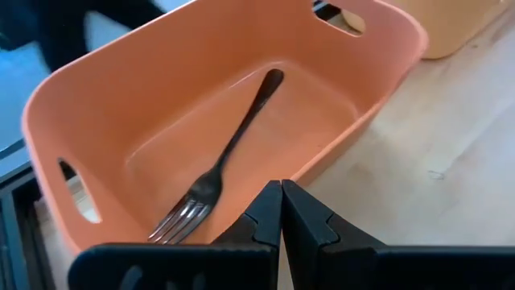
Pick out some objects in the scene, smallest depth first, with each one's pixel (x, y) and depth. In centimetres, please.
1. metal fork: [203, 194], 18.4 cm
2. orange plastic bin: [115, 137], 19.7 cm
3. beige plastic bin: [449, 24], 20.2 cm

